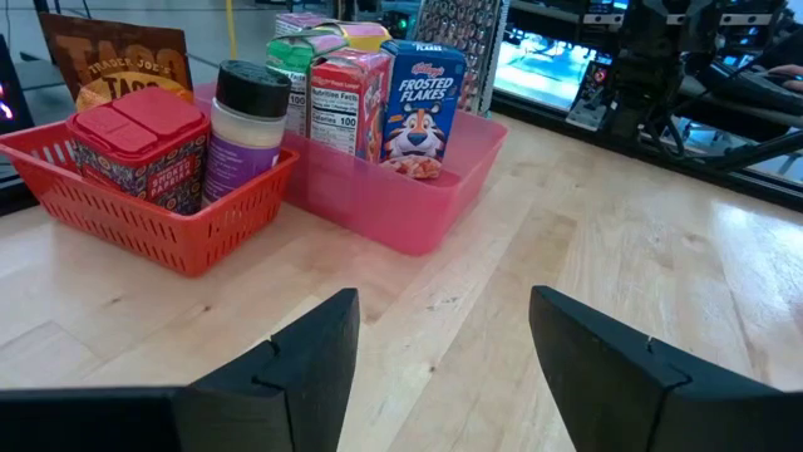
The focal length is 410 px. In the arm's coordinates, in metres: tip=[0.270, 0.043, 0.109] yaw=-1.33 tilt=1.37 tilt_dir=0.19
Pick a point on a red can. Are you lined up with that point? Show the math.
Red can: pixel (136, 148)
Spot straight below the gripper: below the image
Error right in the image ≈ -0.155 m
Error up in the image ≈ 0.131 m
Image right, in the arm's axes = (cos(yaw), sin(yaw)) = (cos(-1.33), sin(-1.33)) = (0.238, -0.971)
Image up, in the arm's axes = (-sin(yaw), cos(yaw)) = (0.971, 0.238)
Move = error right × image right + error up × image up = -0.155 × (0.238, -0.971) + 0.131 × (0.971, 0.238) = (0.090, 0.182) m
New position = tip + move = (0.270, 0.043) + (0.090, 0.182) = (0.360, 0.225) m
Distance to move = √(0.090² + 0.182²) = 0.203 m
Lined up (within 0.02 m)? 0.203 ≥ 0.02, so no
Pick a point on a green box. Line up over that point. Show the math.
Green box: pixel (291, 62)
Spot straight below the gripper: below the image
Error right in the image ≈ -0.096 m
Error up in the image ≈ 0.237 m
Image right, in the arm's axes = (cos(yaw), sin(yaw)) = (cos(-1.33), sin(-1.33)) = (0.238, -0.971)
Image up, in the arm's axes = (-sin(yaw), cos(yaw)) = (0.971, 0.238)
Move = error right × image right + error up × image up = -0.096 × (0.238, -0.971) + 0.237 × (0.971, 0.238) = (0.207, 0.150) m
New position = tip + move = (0.270, 0.043) + (0.207, 0.150) = (0.477, 0.193) m
Distance to move = √(0.207² + 0.150²) = 0.256 m
Lined up to begin with (within 0.02 m)? 0.256 ≥ 0.02, so no
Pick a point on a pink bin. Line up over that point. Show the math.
Pink bin: pixel (375, 216)
Spot straight below the gripper: below the image
Error right in the image ≈ -0.015 m
Error up in the image ≈ 0.184 m
Image right, in the arm's axes = (cos(yaw), sin(yaw)) = (cos(-1.33), sin(-1.33)) = (0.238, -0.971)
Image up, in the arm's axes = (-sin(yaw), cos(yaw)) = (0.971, 0.238)
Move = error right × image right + error up × image up = -0.015 × (0.238, -0.971) + 0.184 × (0.971, 0.238) = (0.175, 0.058) m
New position = tip + move = (0.270, 0.043) + (0.175, 0.058) = (0.445, 0.101) m
Distance to move = √(0.175² + 0.058²) = 0.184 m
Lined up to begin with (within 0.02 m)? 0.184 ≥ 0.02, so no
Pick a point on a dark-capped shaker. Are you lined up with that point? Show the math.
Dark-capped shaker: pixel (246, 132)
Spot straight below the gripper: below the image
Error right in the image ≈ -0.107 m
Error up in the image ≈ 0.172 m
Image right, in the arm's axes = (cos(yaw), sin(yaw)) = (cos(-1.33), sin(-1.33)) = (0.238, -0.971)
Image up, in the arm's axes = (-sin(yaw), cos(yaw)) = (0.971, 0.238)
Move = error right × image right + error up × image up = -0.107 × (0.238, -0.971) + 0.172 × (0.971, 0.238) = (0.142, 0.145) m
New position = tip + move = (0.270, 0.043) + (0.142, 0.145) = (0.412, 0.188) m
Distance to move = √(0.142² + 0.145²) = 0.203 m
Lined up (within 0.02 m)? 0.203 ≥ 0.02, so no
